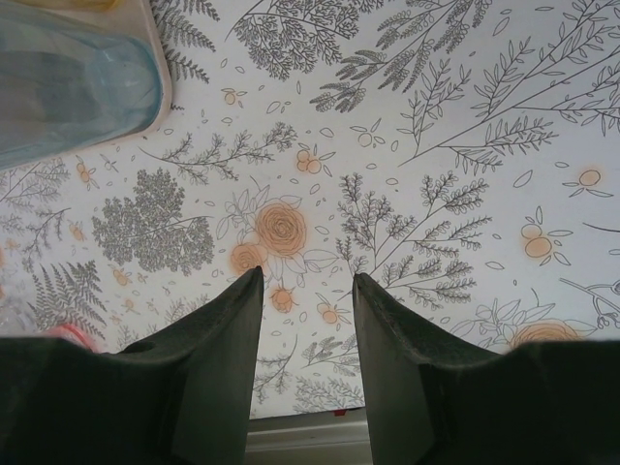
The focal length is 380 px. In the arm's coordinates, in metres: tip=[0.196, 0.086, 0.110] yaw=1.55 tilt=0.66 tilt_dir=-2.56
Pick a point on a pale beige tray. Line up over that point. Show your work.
Pale beige tray: pixel (132, 19)
Spot straight below the gripper: (375, 213)
Offset right in the picture ≈ -0.165 m
Offset up in the picture ≈ 0.116 m
Picture right, in the arm's axes = (cos(yaw), sin(yaw)) = (cos(1.55), sin(1.55)) = (0.021, 1.000)
Picture up, in the arm's axes = (-sin(yaw), cos(yaw)) = (-1.000, 0.021)
Move = offset right * picture right + offset up * picture up = -0.165 * (0.021, 1.000) + 0.116 * (-1.000, 0.021) = (-0.119, -0.163) m
Target = tip + move = (0.196, 0.086) + (-0.119, -0.163) = (0.077, -0.077) m
Length of the move = sqrt((-0.119)^2 + (-0.163)^2) = 0.202 m
Already lined up (within 0.02 m)? 0.202 >= 0.02, so no
